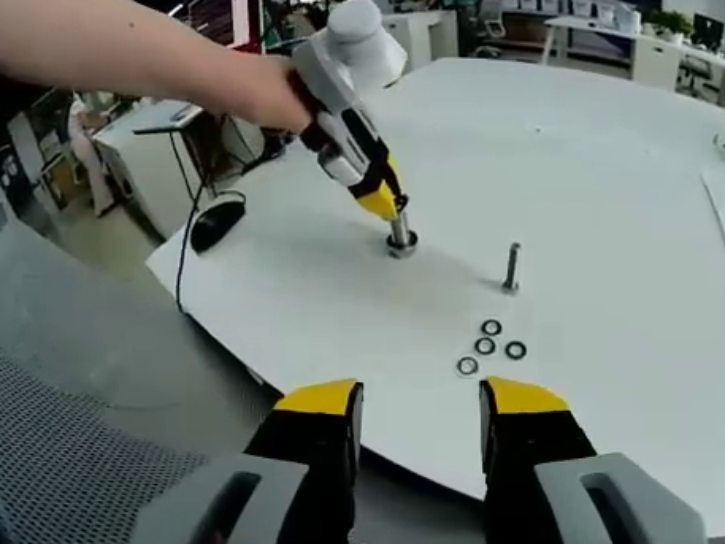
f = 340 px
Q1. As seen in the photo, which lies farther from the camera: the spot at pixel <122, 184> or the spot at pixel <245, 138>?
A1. spot at pixel <122, 184>

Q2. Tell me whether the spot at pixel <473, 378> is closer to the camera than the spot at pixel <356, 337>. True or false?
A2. true

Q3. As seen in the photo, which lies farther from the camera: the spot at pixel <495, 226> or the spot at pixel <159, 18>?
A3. spot at pixel <495, 226>

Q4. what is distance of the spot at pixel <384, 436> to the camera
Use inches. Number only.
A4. 9.8

